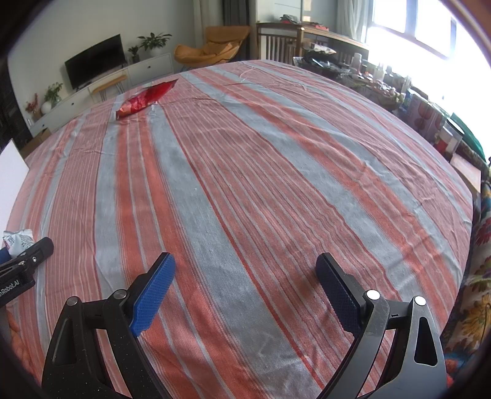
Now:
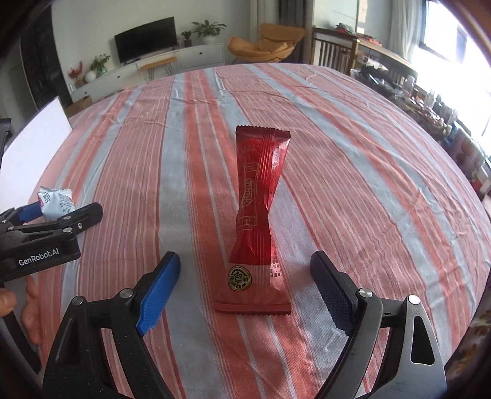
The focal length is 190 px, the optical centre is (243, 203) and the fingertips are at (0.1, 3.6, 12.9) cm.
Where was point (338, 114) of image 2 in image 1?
[268, 104]
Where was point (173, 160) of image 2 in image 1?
[105, 185]
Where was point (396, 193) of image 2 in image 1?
[334, 173]
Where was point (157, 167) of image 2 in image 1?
[93, 195]
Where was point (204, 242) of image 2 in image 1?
[130, 259]
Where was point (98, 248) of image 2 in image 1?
[56, 278]
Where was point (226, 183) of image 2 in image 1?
[147, 200]
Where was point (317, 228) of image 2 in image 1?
[234, 228]
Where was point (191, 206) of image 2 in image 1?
[119, 227]
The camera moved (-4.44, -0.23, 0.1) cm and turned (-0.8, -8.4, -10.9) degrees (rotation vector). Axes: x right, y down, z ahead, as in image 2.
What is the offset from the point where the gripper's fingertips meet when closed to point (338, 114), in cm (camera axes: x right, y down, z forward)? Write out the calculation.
Match in image 1: (268, 104)
Lens distortion: too large to triangulate
Depth by eye ≈ 24.4 cm
Right of the camera ≈ 14.7 cm
Down from the camera ≈ -13.8 cm
From the fingertips = (right, down, depth) − fingertips = (14.7, -13.8, 24.4) − (0.1, 3.6, 12.9) = (14.6, -17.4, 11.5) cm
Would closing now pinch that exact spot? no
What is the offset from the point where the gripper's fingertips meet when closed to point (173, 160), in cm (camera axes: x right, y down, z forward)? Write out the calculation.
Match in image 1: (105, 185)
Lens distortion: too large to triangulate
Depth by eye ≈ 18.2 cm
Right of the camera ≈ -7.2 cm
Down from the camera ≈ -4.4 cm
From the fingertips = (right, down, depth) − fingertips = (-7.2, -4.4, 18.2) − (0.1, 3.6, 12.9) = (-7.3, -8.0, 5.3) cm
Would closing now pinch that exact spot? no
